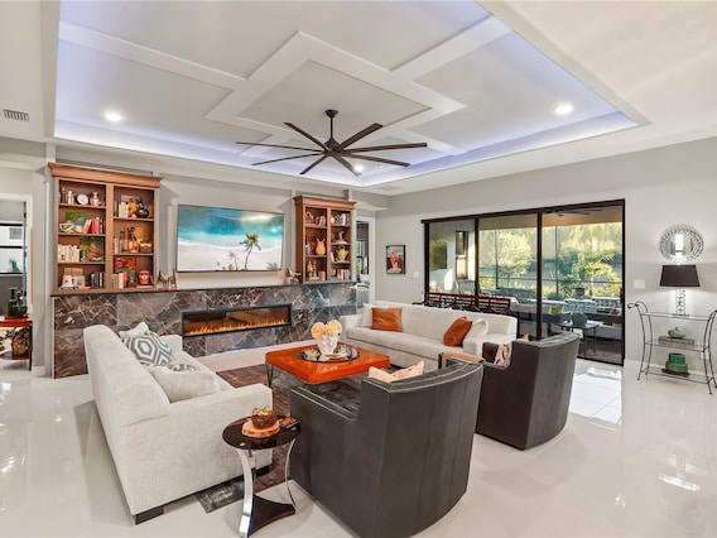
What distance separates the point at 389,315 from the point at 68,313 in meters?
4.30

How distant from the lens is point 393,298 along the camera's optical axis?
920 cm

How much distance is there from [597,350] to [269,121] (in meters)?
5.77

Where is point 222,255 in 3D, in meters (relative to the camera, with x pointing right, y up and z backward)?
(-2.21, 0.22, -6.43)

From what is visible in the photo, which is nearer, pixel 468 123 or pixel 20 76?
pixel 20 76

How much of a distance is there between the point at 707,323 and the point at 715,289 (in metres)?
0.43

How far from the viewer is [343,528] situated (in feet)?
7.29

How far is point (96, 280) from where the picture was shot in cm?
521

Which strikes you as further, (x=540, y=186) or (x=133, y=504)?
(x=540, y=186)

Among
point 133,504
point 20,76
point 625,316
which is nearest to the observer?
point 133,504

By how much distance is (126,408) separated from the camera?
2.17m

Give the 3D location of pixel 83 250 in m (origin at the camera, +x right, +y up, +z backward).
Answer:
(-3.67, 0.25, -5.21)

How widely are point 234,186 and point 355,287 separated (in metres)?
3.06

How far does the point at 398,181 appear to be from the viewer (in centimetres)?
760

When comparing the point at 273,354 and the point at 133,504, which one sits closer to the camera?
the point at 133,504

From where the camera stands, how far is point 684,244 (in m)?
5.24

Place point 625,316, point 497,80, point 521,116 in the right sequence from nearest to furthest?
point 497,80 < point 521,116 < point 625,316

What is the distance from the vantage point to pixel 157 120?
188 inches

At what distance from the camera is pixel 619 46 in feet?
9.55

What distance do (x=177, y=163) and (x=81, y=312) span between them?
8.04 ft

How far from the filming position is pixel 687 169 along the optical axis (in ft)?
17.2

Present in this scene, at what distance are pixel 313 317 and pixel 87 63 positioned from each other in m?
5.11

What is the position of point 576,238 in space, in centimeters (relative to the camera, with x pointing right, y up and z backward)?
(336, 48, -638)
